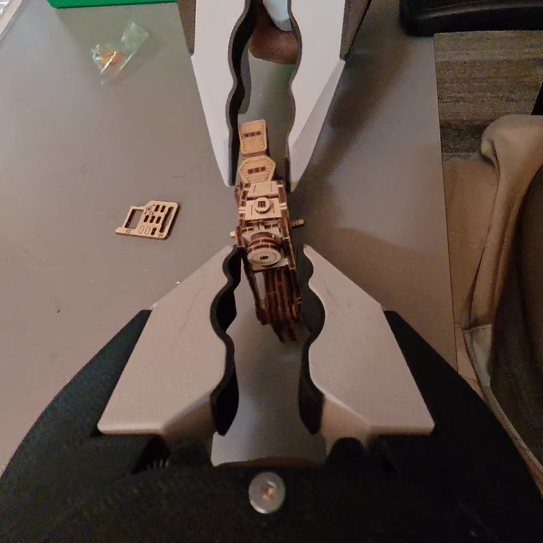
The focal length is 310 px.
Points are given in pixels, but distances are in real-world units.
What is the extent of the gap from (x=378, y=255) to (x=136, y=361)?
5.70 inches

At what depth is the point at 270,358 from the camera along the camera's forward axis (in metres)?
0.163

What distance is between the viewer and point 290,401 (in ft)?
0.500

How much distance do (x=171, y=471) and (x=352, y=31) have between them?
0.177 m

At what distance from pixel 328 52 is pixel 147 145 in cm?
15.8

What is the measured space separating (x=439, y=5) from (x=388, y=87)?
0.235 ft

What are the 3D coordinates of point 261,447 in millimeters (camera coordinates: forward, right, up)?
(145, -5, -85)

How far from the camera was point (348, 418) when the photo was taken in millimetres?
65

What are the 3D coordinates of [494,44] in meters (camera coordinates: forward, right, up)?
(1.329, 0.936, 0.945)

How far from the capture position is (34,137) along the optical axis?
0.269 meters

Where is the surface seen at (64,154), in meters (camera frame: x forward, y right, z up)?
(0.254, -0.167, 0.093)

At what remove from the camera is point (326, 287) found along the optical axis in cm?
10.5

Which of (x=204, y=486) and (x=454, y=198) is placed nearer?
(x=204, y=486)

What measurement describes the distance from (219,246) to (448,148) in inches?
47.78

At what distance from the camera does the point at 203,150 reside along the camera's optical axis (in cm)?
23.6

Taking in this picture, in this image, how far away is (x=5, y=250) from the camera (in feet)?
0.718

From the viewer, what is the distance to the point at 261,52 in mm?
198

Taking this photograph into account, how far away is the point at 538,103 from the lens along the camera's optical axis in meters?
0.332

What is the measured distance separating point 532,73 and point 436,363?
1690 mm
